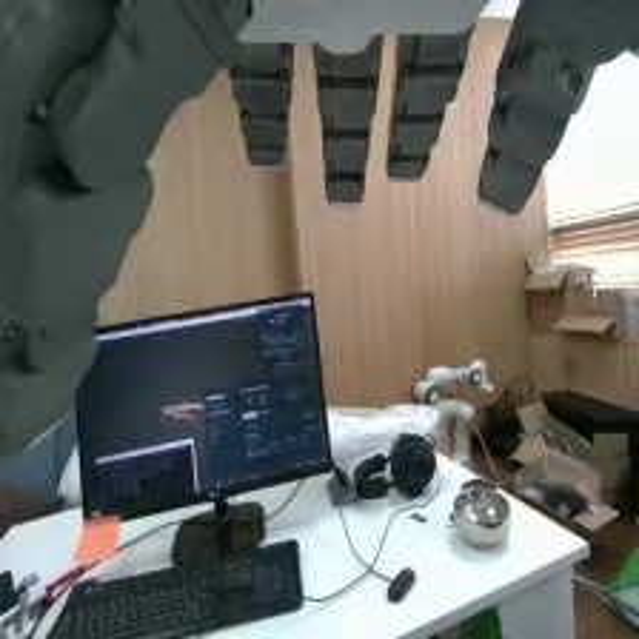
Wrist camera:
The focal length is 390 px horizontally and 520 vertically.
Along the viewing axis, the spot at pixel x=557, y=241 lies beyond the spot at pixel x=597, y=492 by 134 centimeters.
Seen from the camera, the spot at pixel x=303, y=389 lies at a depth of 92 centimeters.
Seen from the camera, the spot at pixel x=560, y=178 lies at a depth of 318 centimeters.
